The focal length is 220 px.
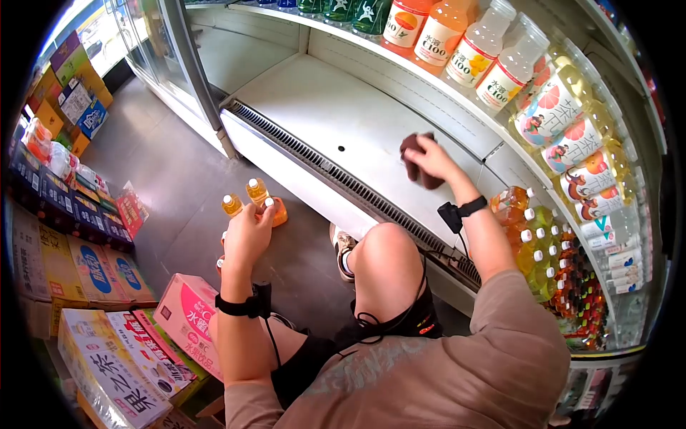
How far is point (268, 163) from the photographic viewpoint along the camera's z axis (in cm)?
90.8

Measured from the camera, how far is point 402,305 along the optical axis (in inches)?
16.83

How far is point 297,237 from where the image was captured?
0.92m

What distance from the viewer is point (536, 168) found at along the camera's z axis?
0.30 m

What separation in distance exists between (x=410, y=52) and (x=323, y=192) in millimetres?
630

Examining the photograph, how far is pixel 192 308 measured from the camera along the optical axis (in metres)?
0.57

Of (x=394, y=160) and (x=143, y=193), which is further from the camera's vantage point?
(x=143, y=193)

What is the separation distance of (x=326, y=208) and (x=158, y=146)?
115.0 cm

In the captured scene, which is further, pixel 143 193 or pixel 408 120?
pixel 143 193

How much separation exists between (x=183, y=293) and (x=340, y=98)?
0.92 m

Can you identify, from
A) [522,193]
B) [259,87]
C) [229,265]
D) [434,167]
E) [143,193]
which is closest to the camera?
[229,265]

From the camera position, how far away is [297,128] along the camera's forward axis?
0.68 metres

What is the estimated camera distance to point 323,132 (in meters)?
0.69

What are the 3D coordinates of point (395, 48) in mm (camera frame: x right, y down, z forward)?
(101, -287, 321)

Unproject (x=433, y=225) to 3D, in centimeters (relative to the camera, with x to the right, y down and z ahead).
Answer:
(28.3, 6.4, 62.8)

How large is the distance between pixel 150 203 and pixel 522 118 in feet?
5.01

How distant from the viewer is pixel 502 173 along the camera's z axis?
0.74 m

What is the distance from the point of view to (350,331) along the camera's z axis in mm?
499

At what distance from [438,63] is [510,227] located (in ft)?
1.60

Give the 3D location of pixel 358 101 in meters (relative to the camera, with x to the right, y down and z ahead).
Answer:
(0.068, -0.393, 0.769)

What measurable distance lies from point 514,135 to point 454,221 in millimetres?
230

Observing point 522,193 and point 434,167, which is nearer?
point 434,167

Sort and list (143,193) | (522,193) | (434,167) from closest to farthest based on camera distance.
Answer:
(434,167)
(522,193)
(143,193)
